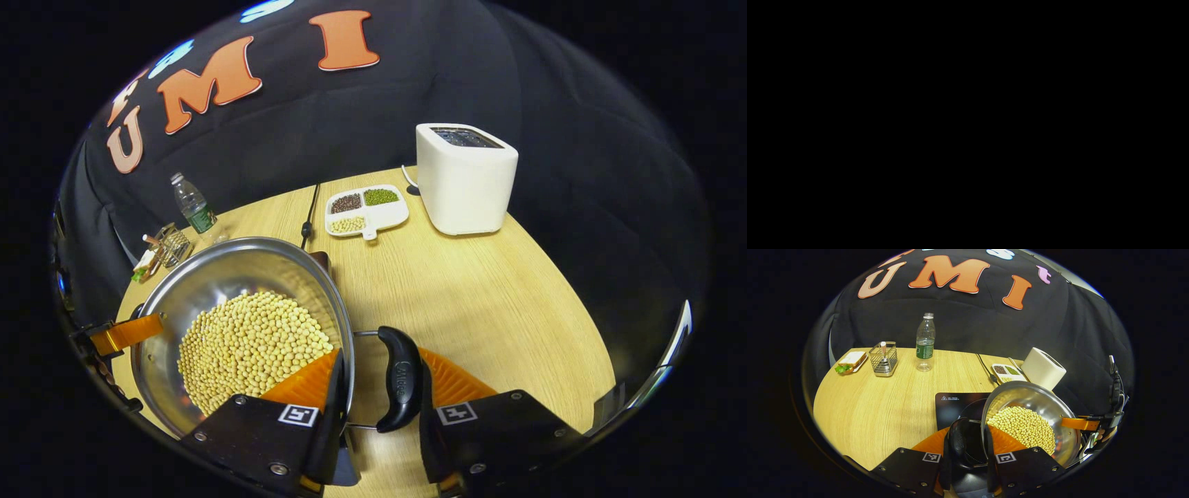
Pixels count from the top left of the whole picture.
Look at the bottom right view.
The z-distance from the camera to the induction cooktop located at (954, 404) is 0.230 meters.
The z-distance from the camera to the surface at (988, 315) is 0.524 meters.
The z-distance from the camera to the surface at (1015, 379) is 0.419 meters.
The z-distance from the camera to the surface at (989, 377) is 0.436 meters.
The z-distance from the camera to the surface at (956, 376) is 0.393 meters.
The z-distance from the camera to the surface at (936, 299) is 0.411 meters.
